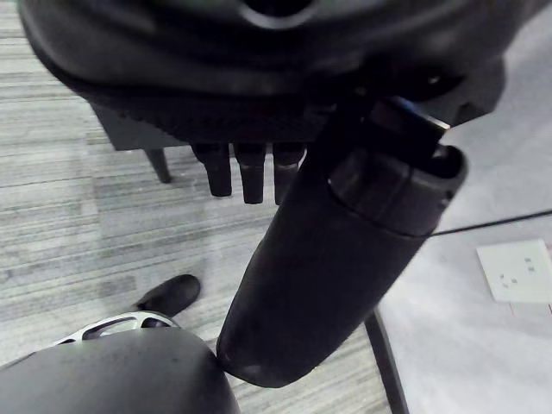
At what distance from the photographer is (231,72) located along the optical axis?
48 mm

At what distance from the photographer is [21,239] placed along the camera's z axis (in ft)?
1.67

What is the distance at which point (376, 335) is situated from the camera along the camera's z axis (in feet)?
2.18

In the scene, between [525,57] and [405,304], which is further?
[405,304]

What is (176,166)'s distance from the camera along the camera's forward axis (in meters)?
0.62

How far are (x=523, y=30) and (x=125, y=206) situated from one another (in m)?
0.71

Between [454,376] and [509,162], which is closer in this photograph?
[509,162]

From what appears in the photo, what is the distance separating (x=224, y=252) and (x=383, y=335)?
45.0cm

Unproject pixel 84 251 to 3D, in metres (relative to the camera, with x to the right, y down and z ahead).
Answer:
(-0.417, 0.070, 0.532)

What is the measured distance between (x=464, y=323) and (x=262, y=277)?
543 mm

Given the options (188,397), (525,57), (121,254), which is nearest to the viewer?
(188,397)

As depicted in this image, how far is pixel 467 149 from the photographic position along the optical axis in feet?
1.29

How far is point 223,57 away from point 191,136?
3.1cm

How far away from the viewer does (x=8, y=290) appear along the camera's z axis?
1.596ft

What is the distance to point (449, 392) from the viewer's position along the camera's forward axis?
1.777 feet

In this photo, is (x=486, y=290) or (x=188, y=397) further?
(x=486, y=290)

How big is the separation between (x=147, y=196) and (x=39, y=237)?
213 millimetres

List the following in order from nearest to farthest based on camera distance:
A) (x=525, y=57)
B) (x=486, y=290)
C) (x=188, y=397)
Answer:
(x=188, y=397)
(x=525, y=57)
(x=486, y=290)

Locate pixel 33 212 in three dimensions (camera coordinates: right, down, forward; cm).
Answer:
(-51.6, -0.9, 52.3)

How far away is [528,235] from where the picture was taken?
35.2cm

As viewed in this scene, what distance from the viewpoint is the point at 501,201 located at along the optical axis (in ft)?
1.22

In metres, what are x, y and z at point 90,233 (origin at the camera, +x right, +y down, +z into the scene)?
(-0.410, 0.033, 0.542)

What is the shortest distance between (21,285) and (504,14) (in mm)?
729
